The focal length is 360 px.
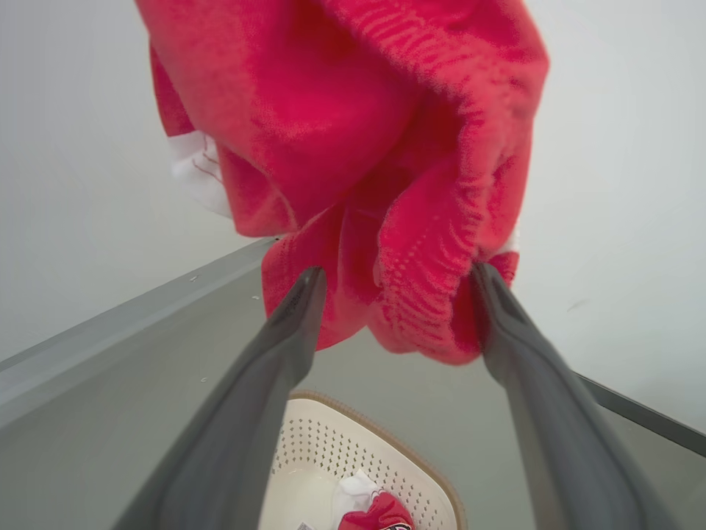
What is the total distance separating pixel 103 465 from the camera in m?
0.60

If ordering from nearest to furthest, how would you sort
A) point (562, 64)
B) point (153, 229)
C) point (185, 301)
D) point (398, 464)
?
point (398, 464) → point (562, 64) → point (153, 229) → point (185, 301)

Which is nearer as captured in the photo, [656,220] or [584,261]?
[656,220]

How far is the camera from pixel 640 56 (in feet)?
1.59

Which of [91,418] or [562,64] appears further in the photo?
[91,418]

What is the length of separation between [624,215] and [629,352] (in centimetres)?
26.5

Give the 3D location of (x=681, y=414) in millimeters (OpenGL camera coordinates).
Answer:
(617, -278, -603)

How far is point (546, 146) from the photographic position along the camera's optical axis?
604mm

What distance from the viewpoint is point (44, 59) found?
584 mm

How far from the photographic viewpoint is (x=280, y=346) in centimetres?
8.3

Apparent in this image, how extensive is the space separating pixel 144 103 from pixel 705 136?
90.2 cm

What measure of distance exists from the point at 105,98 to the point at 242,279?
1.659 ft

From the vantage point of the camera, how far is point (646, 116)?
0.50 m

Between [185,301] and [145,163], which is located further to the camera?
[185,301]

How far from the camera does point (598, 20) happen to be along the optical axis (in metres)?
0.50

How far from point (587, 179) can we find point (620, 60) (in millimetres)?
169

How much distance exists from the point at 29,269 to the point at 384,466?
69.7 cm

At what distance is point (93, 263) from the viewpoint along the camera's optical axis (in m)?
0.73

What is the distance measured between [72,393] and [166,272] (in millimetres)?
297

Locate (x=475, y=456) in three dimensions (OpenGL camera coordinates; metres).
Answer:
(0.224, -0.349, -0.623)

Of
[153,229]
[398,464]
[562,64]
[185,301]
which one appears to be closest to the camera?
[398,464]

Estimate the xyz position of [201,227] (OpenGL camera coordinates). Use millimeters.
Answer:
(-350, 85, -878)

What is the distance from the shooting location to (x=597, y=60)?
0.52 m
